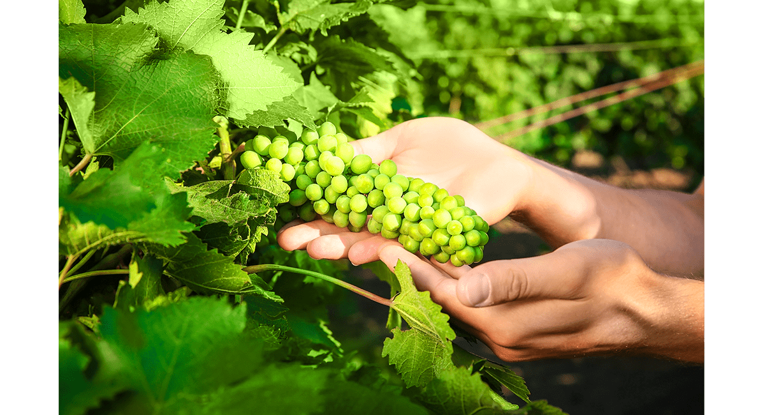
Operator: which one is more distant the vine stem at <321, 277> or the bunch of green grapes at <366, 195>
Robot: The bunch of green grapes
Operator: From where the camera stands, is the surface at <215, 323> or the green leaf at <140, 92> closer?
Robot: The surface at <215, 323>
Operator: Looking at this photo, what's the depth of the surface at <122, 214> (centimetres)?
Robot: 28.5 cm
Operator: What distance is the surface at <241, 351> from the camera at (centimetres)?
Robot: 27.6 cm
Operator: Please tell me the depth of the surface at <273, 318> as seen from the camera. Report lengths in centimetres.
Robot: 35.6 cm
